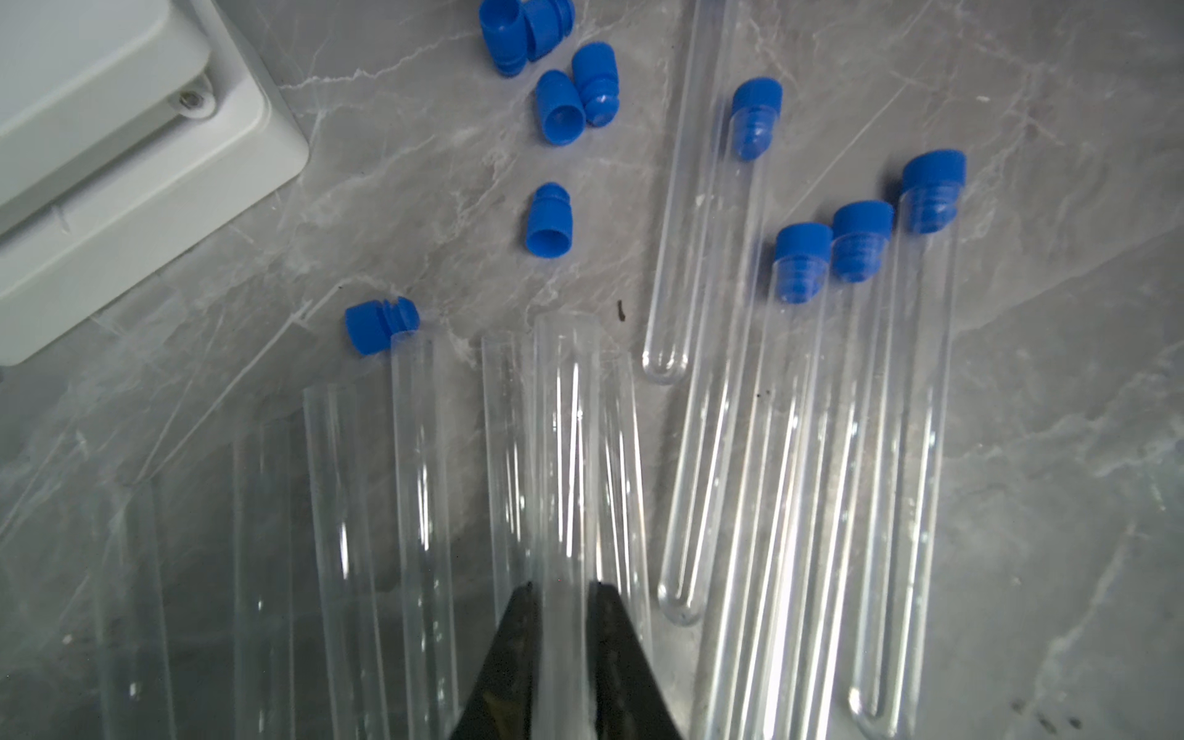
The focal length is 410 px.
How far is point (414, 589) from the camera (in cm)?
13.2
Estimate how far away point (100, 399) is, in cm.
15.1
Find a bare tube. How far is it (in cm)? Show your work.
Position in the image: (429, 633)
Endpoints: (399, 536), (449, 534)
Apparent span = sqrt((449 - 399)^2 + (536 - 534)^2) = 50 px
Physical span ≈ 1.6 cm
Depth = focal length * physical span / apparent span = 410 * 1.6 / 50 = 13.1 cm
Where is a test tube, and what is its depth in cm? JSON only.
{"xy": [729, 283], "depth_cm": 13.9}
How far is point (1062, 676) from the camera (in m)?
0.115
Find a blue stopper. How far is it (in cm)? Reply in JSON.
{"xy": [861, 219], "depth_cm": 12.6}
